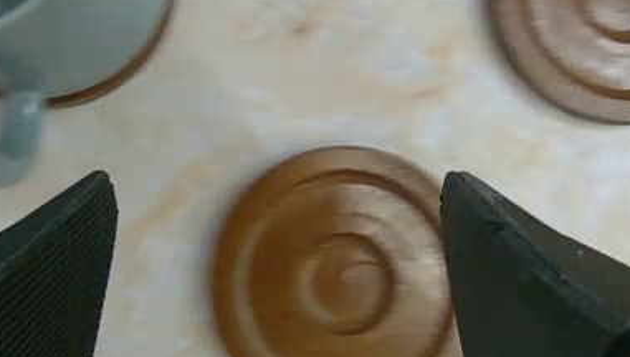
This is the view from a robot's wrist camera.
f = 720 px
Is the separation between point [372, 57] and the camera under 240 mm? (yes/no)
no

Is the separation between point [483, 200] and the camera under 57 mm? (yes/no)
no

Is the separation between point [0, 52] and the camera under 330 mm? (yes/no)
yes

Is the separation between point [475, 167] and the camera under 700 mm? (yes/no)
yes

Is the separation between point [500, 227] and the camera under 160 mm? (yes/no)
yes

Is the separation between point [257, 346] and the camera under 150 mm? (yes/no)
no

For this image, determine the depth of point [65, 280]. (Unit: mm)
Somewhere near 113 mm.

